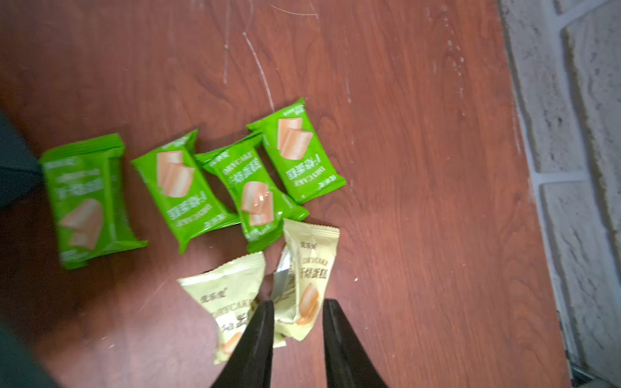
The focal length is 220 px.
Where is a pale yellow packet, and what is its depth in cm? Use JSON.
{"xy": [311, 240], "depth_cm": 16.2}
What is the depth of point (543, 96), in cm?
22.6
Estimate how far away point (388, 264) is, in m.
0.19
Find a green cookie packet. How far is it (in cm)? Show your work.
Position in the image: (82, 165)
Edges: (77, 142), (104, 254)
Apparent span = √((104 - 77)² + (254 - 142)²) = 115 px
Actual span ≈ 7.5 cm
Distance = focal length · actual span / apparent span = 220 · 7.5 / 115 = 14.3 cm
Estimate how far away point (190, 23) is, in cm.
17.3
